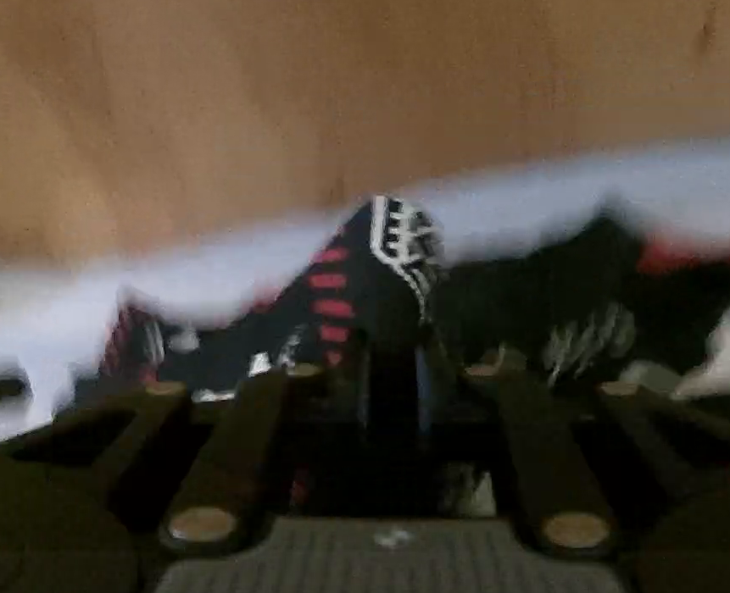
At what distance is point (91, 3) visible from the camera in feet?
1.135

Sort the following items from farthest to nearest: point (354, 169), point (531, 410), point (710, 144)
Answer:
point (354, 169)
point (710, 144)
point (531, 410)

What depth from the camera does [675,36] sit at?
0.847 ft

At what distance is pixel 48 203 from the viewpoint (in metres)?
0.499

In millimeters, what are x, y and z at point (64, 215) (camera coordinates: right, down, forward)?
(-262, -63, 504)

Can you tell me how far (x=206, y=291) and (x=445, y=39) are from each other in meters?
0.246

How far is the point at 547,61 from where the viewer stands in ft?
0.962

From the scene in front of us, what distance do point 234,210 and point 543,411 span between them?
0.387m

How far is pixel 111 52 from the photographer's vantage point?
374mm

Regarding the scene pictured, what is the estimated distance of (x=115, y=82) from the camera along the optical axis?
39.4 cm

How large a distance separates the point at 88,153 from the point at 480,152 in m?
0.299

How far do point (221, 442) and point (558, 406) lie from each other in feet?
0.152

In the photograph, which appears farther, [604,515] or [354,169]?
[354,169]

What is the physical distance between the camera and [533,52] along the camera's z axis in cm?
29.3

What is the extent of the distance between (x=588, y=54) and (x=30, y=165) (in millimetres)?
433

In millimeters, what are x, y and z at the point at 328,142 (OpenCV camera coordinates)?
(-23, -93, 379)

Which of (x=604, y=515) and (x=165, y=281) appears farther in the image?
(x=165, y=281)

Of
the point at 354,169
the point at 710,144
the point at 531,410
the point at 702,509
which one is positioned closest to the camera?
the point at 702,509

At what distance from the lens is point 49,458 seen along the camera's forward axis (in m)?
0.074

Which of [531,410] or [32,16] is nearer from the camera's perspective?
[531,410]

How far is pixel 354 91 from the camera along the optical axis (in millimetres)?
347

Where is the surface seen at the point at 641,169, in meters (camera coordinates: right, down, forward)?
(0.149, -0.066, 0.314)

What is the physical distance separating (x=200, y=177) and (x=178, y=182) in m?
0.023
